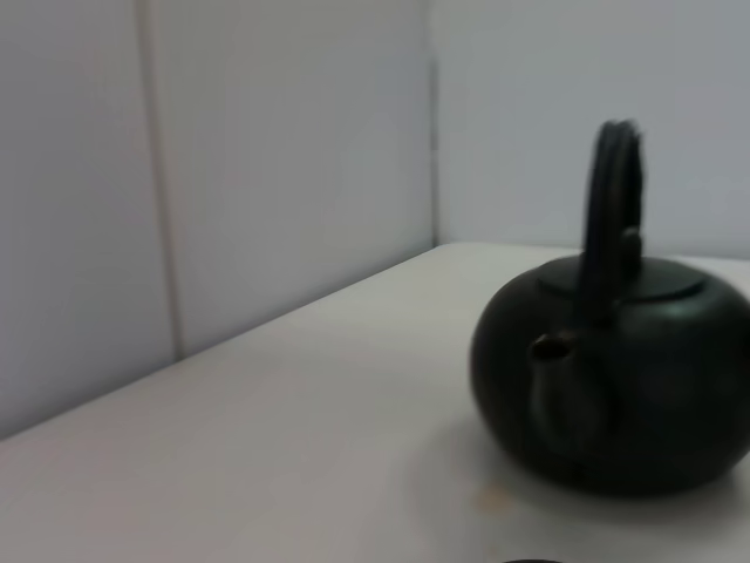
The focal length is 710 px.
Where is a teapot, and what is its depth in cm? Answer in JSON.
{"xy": [621, 388], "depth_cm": 27.5}
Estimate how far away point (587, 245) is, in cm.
28.8
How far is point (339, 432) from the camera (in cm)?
38.7
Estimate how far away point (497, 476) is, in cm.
33.4
